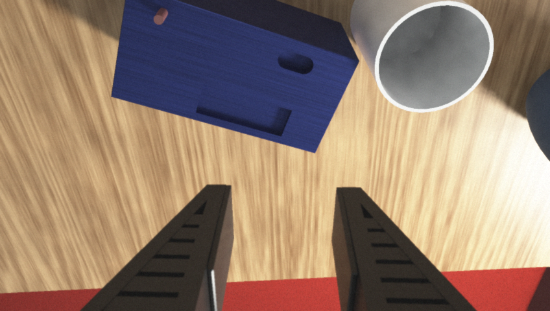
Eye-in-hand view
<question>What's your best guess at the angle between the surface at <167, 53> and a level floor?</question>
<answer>0 deg.</answer>
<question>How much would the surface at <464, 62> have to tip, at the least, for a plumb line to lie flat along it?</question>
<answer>0 deg.</answer>
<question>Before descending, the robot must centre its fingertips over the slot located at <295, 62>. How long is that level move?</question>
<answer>26 mm.</answer>
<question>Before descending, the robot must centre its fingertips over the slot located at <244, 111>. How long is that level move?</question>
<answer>55 mm.</answer>
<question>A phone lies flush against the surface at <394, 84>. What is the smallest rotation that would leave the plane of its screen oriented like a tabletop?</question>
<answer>90 deg.</answer>
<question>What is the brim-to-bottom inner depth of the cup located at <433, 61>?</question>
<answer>72 mm.</answer>
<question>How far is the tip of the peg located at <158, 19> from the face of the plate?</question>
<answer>12 mm.</answer>
